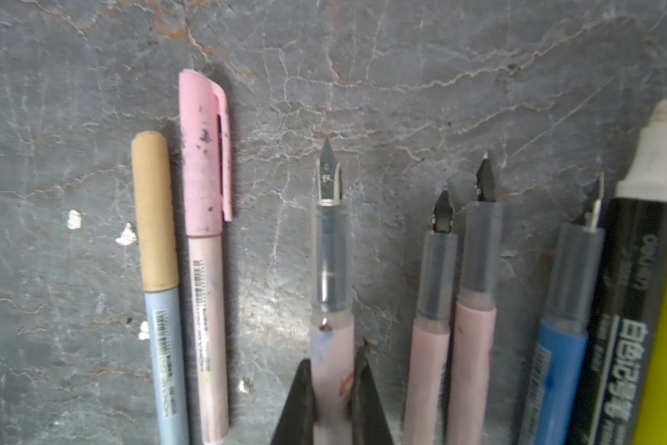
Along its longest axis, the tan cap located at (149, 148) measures 0.06 m.
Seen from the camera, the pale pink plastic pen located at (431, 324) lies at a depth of 0.10 m.
